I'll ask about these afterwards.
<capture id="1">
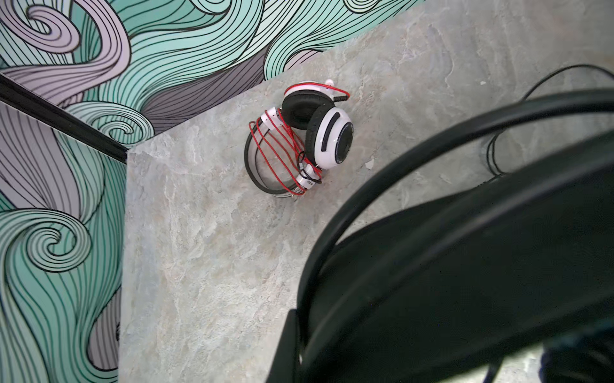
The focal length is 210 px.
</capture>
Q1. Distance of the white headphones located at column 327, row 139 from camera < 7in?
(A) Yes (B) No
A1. B

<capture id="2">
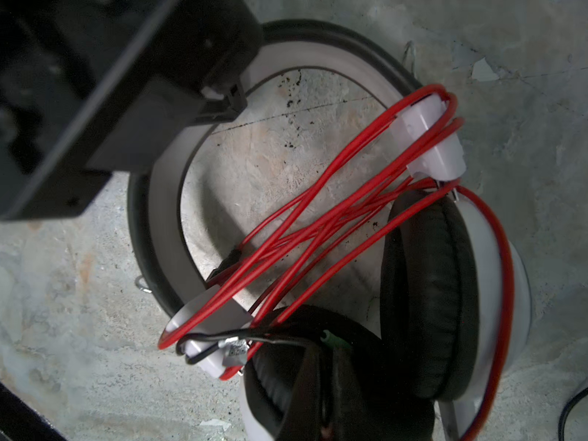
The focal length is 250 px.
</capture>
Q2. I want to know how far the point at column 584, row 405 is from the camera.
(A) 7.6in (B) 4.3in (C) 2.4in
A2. A

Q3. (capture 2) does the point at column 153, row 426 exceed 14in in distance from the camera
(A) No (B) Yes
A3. A

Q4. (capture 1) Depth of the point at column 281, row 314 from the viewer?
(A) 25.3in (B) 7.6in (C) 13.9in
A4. C

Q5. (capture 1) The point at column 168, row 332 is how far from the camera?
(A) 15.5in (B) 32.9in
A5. A

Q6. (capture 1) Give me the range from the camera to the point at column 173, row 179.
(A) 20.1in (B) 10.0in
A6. A

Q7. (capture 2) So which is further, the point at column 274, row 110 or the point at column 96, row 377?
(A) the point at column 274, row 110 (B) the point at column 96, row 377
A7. B

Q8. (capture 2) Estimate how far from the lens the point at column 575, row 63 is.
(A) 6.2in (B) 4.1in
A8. A

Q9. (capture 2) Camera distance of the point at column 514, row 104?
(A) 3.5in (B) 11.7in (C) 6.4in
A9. C

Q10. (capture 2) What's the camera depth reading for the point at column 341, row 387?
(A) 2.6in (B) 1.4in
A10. A

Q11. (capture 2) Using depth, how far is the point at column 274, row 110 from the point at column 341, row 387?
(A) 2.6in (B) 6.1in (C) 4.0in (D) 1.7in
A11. B

